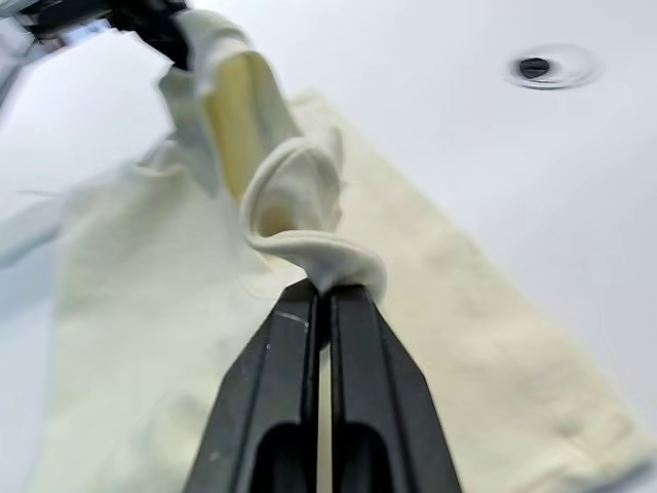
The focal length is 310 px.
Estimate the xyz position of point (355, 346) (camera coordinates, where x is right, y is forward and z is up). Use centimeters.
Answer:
(0.5, 6.5, -1.7)

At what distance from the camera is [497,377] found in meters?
0.133

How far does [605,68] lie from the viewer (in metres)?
0.225

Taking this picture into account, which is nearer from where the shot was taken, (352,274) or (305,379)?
(305,379)

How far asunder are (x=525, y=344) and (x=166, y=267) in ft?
0.714

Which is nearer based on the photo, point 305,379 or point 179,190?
point 305,379

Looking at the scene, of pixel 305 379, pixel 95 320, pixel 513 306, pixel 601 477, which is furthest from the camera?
pixel 95 320

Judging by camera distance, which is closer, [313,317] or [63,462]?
[313,317]

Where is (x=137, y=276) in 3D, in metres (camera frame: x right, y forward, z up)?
(-0.136, 0.219, -0.009)

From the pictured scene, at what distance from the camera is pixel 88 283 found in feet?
0.726

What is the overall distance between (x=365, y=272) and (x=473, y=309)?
0.091 m

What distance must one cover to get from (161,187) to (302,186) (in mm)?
214

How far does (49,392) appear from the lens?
0.602 ft

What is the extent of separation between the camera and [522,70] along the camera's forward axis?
24.6 cm

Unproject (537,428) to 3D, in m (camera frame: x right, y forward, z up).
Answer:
(0.080, 0.121, -0.064)

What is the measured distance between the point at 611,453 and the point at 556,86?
0.239 m

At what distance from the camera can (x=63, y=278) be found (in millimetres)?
228

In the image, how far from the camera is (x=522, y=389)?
12.8 centimetres

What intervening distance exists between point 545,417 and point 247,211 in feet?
0.442

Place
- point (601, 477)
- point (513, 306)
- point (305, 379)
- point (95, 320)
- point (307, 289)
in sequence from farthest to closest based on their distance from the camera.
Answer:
point (95, 320) → point (513, 306) → point (601, 477) → point (307, 289) → point (305, 379)

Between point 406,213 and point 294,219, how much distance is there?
0.121 meters

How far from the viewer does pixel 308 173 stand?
9.6 cm

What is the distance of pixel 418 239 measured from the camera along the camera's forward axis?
18.1 centimetres
